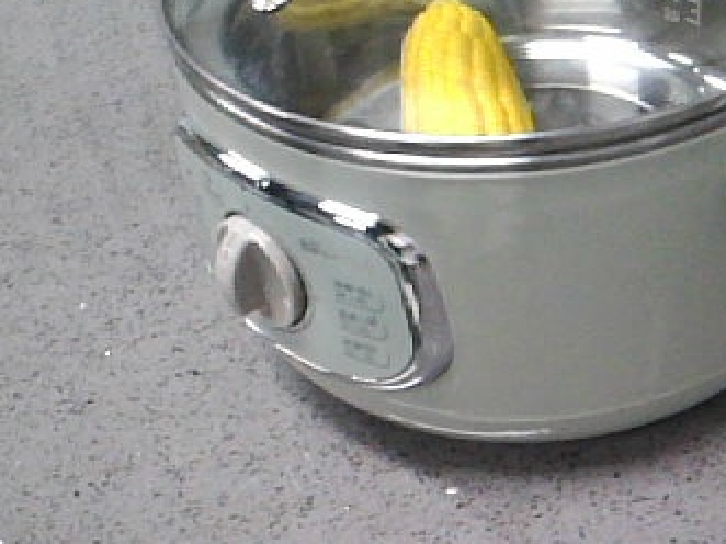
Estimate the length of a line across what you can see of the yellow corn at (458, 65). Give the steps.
True span ≈ 4.2 cm
Edges: (402, 65), (512, 65)
Span in the image = 512 - 402 = 110 px
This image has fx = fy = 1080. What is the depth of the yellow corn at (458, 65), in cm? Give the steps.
Depth = focal length × true span / span in the image = 1080 × 4.2 / 110 = 41.2 cm
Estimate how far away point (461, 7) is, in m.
0.440
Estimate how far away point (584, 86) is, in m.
0.470
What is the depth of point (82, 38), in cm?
63.5
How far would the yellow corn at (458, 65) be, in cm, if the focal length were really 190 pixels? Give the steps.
Depth = focal length × true span / span in the image = 190 × 4.2 / 110 = 7.3 cm
